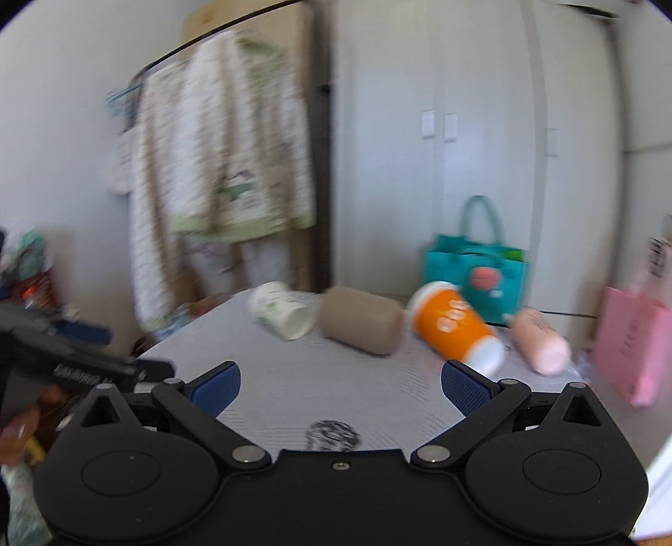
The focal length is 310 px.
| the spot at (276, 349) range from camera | 421 mm |
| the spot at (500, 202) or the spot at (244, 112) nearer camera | the spot at (244, 112) |
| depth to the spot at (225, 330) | 459 mm |
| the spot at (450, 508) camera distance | 42 mm |
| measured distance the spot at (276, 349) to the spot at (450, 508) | 395 mm |
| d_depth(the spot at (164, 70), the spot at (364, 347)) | 304 mm |
